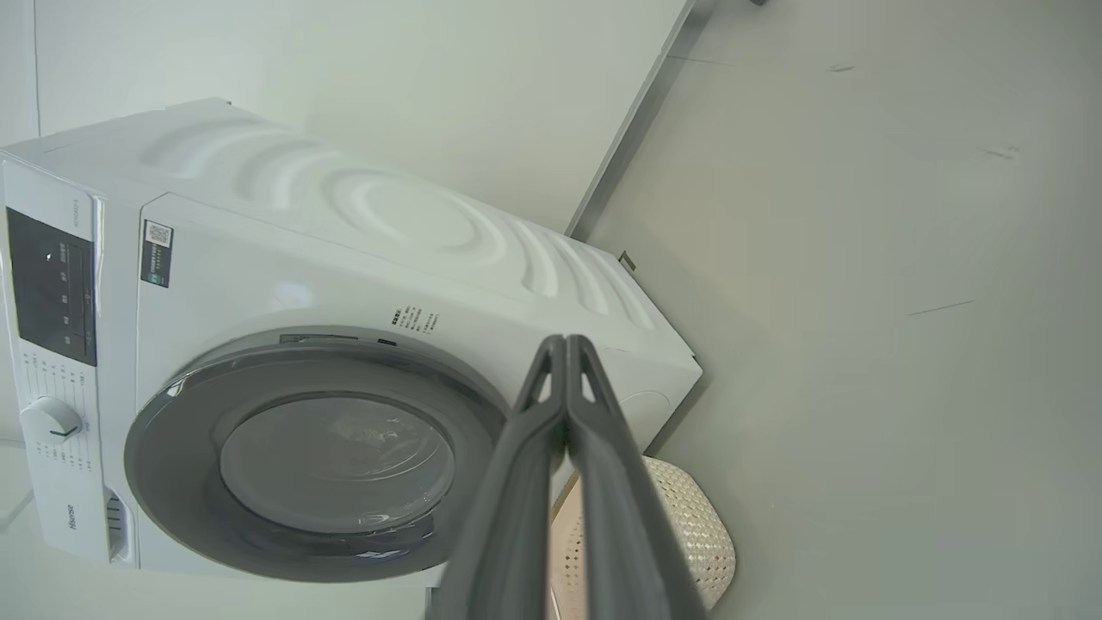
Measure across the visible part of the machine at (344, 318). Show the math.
True span ≈ 61.3 cm
Opposite edges: (318, 583), (361, 158)
Apparent span = √((361 − 318)² + (583 − 158)²) = 427 px
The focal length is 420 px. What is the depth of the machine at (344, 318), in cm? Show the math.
Depth = focal length × true span ÷ apparent span = 420 × 61.3 ÷ 427 = 60.3 cm
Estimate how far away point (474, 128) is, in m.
0.952
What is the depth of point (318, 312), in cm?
44.2
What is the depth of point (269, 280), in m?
0.412
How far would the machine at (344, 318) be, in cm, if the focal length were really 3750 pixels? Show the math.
Depth = focal length × true span ÷ apparent span = 3750 × 61.3 ÷ 427 = 538.3 cm
